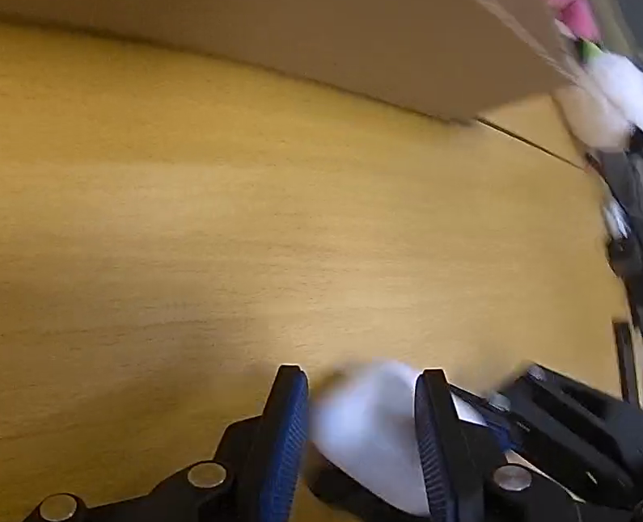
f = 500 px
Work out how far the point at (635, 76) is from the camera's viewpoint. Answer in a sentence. Along the camera's viewing axis, the point at (635, 76) is 48.3 cm out.
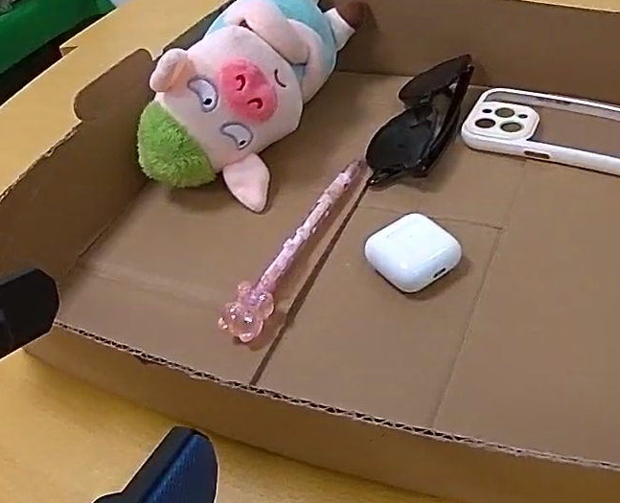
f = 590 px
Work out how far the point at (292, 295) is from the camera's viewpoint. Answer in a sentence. Along the camera's viewing axis, the point at (292, 295) is 32.5 cm out.
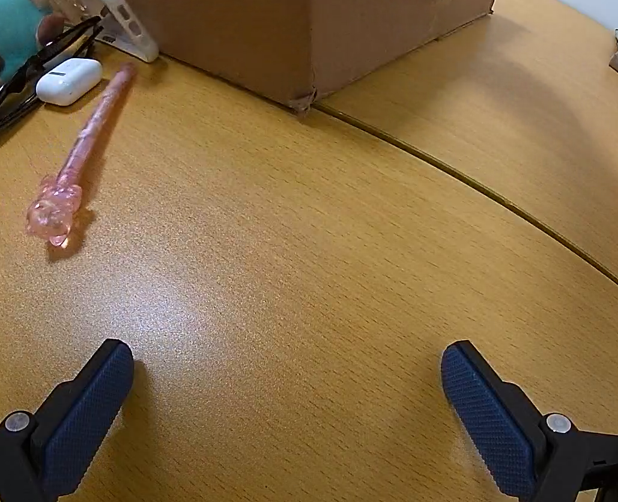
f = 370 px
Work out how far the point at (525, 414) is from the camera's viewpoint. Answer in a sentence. Along the camera's viewing axis, the point at (525, 414) is 7.1 cm out.
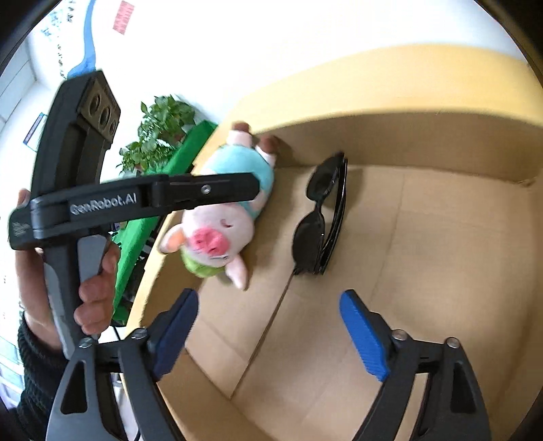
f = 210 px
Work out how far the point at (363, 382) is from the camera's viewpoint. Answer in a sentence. Along the camera's viewing axis, the point at (363, 382) is 11.5 cm out.
